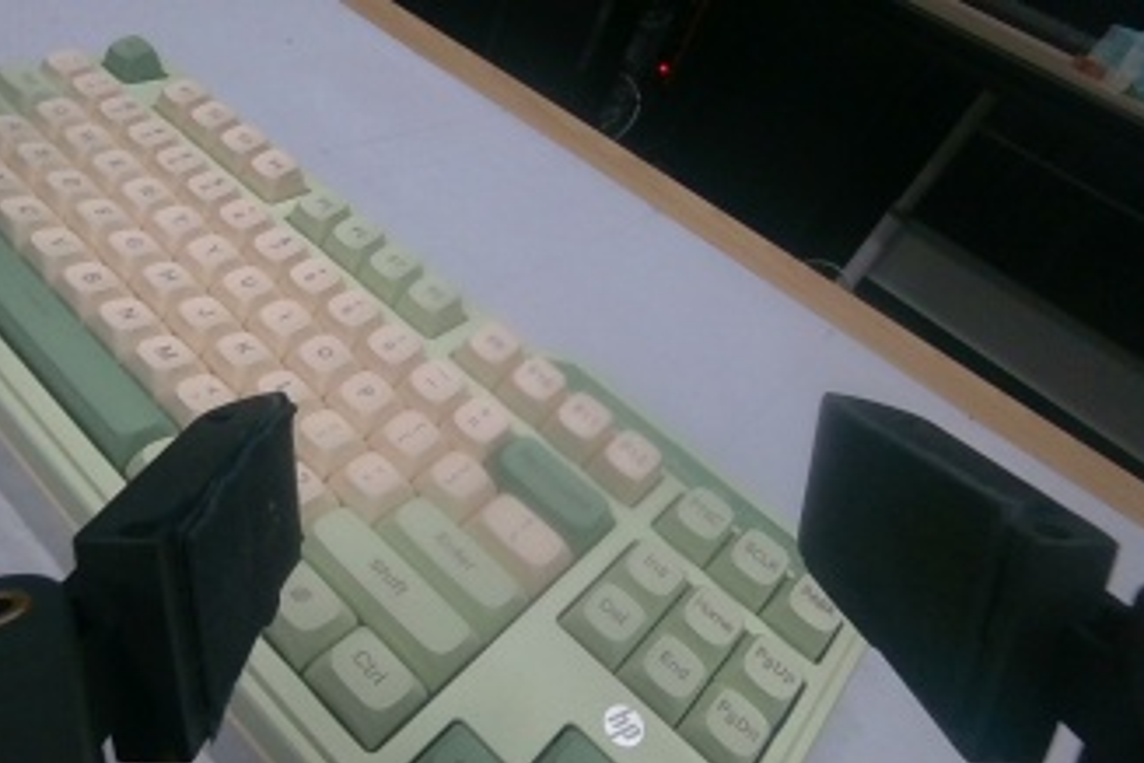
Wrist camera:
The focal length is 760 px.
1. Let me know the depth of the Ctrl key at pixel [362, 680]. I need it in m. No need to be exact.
0.16m
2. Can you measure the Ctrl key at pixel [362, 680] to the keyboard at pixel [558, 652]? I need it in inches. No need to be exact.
2in
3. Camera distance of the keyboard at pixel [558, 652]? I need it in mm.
189mm
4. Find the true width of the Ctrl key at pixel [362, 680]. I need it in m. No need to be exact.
0.02m
